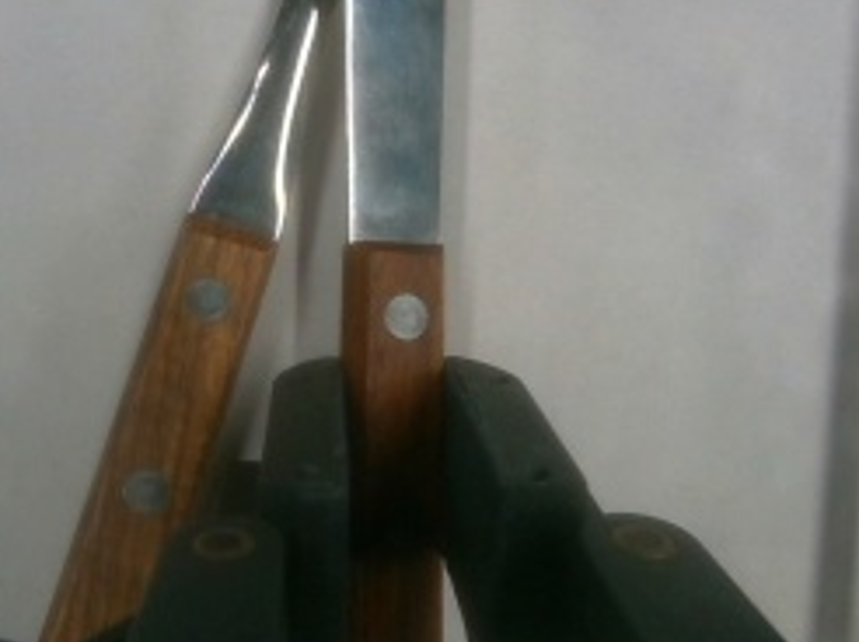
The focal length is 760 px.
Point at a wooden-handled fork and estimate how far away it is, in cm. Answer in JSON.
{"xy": [186, 354], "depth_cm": 10.2}
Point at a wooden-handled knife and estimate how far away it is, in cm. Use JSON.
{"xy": [392, 144], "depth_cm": 9.0}
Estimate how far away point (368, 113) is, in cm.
9.0
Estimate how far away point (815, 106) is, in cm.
12.4
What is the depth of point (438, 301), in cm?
8.8
